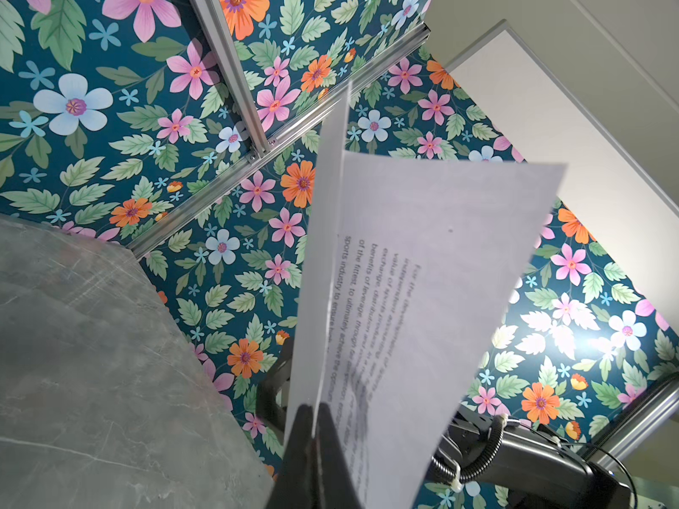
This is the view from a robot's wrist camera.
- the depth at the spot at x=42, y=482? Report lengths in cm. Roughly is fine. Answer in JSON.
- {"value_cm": 24}
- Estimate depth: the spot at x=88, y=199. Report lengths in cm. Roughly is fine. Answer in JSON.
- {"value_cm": 48}
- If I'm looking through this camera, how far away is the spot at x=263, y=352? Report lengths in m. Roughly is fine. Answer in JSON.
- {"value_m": 0.70}
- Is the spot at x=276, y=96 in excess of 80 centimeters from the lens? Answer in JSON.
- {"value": false}
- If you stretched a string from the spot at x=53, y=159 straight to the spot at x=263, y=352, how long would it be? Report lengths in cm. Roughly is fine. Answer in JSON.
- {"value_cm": 53}
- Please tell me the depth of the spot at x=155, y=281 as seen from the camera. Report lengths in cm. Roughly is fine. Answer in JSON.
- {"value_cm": 68}
